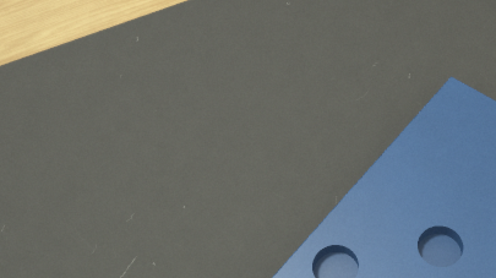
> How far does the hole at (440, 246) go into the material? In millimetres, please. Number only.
7
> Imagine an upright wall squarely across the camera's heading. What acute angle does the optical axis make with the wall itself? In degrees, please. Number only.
35
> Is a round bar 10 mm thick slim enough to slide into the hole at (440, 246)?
Yep.
